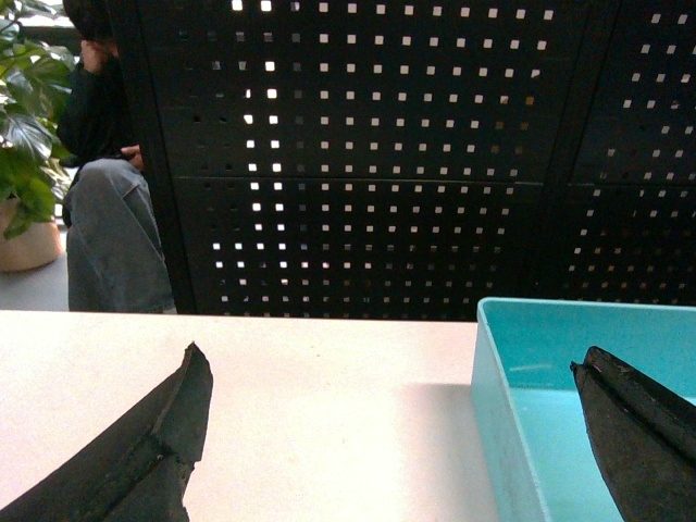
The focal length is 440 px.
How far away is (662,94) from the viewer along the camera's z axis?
25.57 inches

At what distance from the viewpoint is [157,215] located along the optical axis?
0.711m

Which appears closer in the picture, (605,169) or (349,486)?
(349,486)

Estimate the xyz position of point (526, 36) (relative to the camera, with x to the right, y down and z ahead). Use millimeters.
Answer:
(231, -323, 600)

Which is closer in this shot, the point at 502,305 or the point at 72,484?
the point at 72,484

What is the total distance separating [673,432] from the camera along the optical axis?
74 millimetres

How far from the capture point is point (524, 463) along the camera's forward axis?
248 millimetres

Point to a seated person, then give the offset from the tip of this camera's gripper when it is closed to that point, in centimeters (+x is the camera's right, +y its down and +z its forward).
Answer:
(104, 206), offset (-61.8, -18.0, 95.3)

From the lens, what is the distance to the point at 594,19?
0.591m

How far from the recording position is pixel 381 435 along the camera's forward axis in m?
0.389

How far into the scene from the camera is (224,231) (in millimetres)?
740

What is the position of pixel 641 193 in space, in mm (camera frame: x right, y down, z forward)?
(474, -132, 734)

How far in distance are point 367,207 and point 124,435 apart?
0.669m

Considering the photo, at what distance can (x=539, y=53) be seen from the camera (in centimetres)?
61.2

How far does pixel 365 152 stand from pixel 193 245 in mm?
334

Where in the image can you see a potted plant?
(27, 140)

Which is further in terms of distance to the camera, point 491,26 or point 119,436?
point 491,26

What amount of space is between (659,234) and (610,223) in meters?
0.101

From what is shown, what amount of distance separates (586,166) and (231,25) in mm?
573
